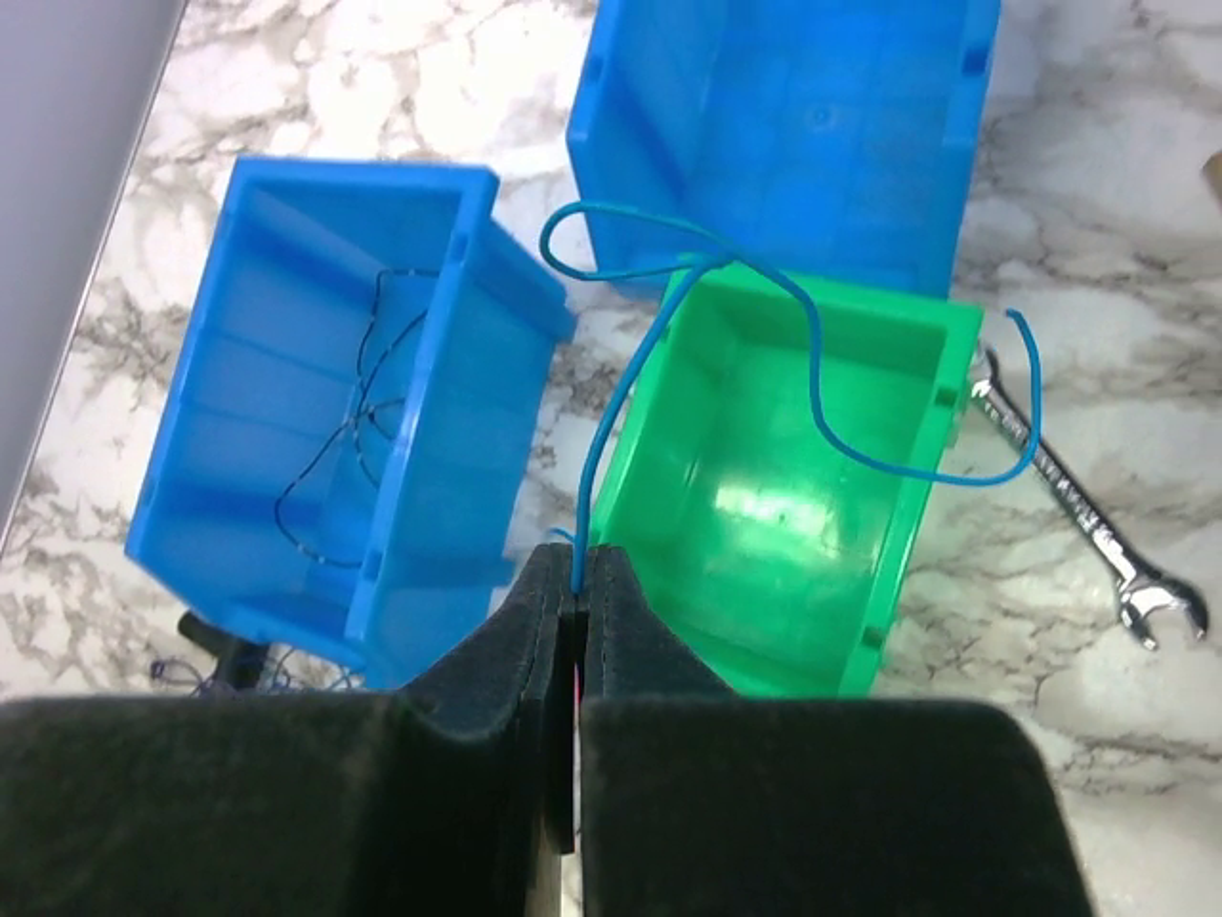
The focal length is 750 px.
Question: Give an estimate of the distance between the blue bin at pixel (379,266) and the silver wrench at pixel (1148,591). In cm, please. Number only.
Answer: 42.3

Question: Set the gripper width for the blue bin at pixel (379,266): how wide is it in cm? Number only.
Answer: 17.6

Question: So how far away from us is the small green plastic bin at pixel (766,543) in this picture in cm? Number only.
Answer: 35.6

